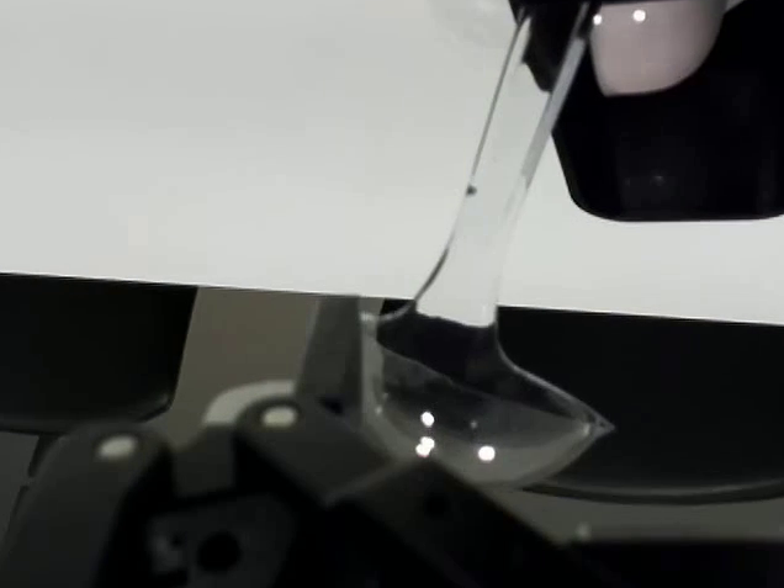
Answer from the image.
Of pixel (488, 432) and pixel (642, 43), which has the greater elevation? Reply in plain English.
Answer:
Of pixel (488, 432) and pixel (642, 43), pixel (488, 432) is higher.
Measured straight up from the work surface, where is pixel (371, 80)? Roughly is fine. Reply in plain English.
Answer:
Measured up from the work surface, pixel (371, 80) is at 0 cm.
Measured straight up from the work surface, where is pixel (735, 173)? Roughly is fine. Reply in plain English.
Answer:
Relative to the work surface, the height of pixel (735, 173) is 10 cm.
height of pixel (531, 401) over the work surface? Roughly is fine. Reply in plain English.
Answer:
Measured up from the work surface, pixel (531, 401) is at 18 cm.
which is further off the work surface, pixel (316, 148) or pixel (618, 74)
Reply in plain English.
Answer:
The one that's higher is pixel (618, 74).
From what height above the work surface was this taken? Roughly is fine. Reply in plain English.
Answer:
The camera is 23 cm above the work surface.
